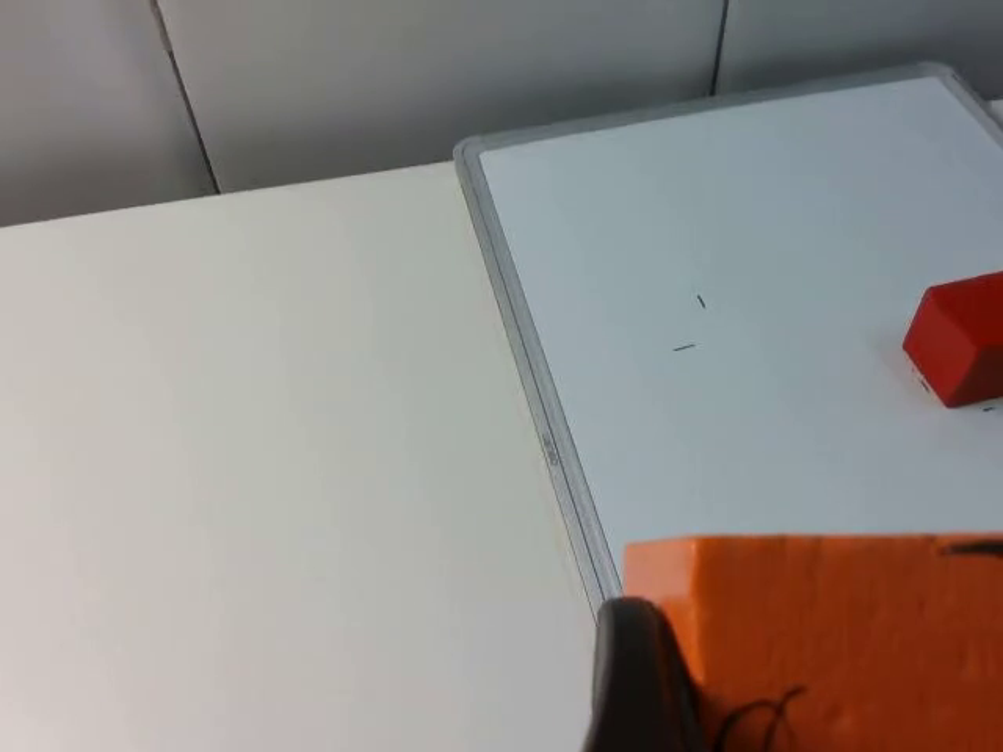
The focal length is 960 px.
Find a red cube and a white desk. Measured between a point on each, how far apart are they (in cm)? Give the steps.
Red cube: at (959, 339), depth ~ 51.0 cm
White desk: at (268, 456), depth ~ 54.2 cm
Difference in the image plane ~ 37.8 cm
Depth difference = 54.2 - 51.0 = 3.2 cm
Distance = sqrt(difference in the image plane**2 + depth difference**2) = sqrt(37.8**2 + 3.2**2) = 37.9 cm
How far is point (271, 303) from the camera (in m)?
0.621
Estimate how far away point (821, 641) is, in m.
0.103
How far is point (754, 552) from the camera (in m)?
0.105
